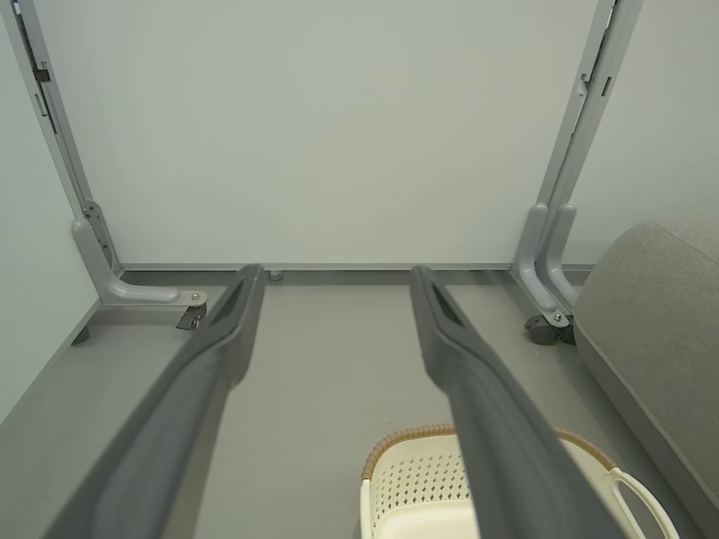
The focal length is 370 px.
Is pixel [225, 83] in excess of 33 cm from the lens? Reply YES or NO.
YES

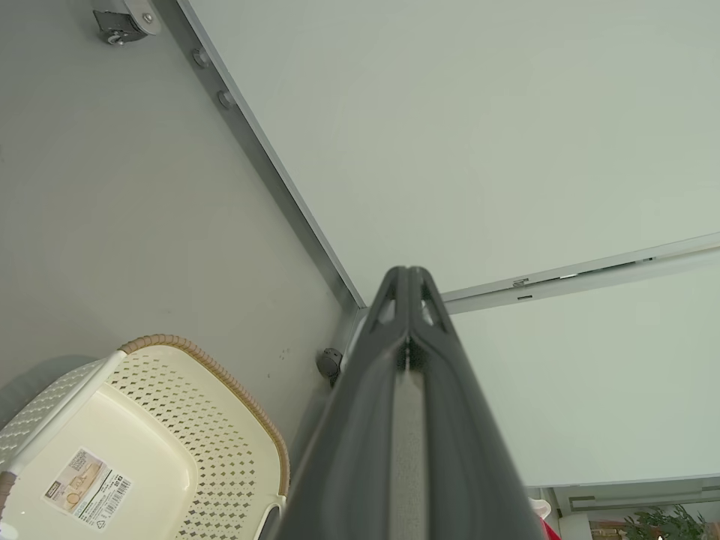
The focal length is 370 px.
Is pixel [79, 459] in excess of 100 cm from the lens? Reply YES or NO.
NO

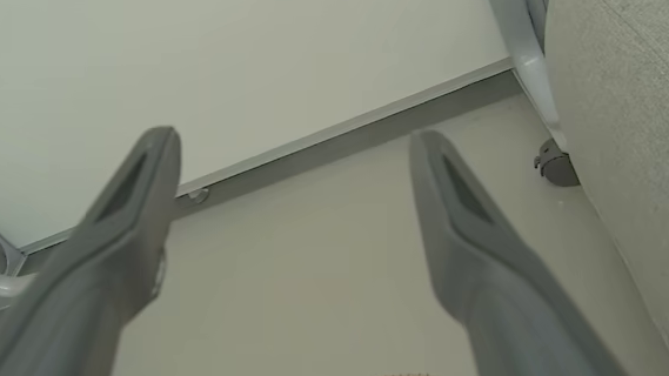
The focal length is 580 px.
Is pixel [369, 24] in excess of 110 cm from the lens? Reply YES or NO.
NO

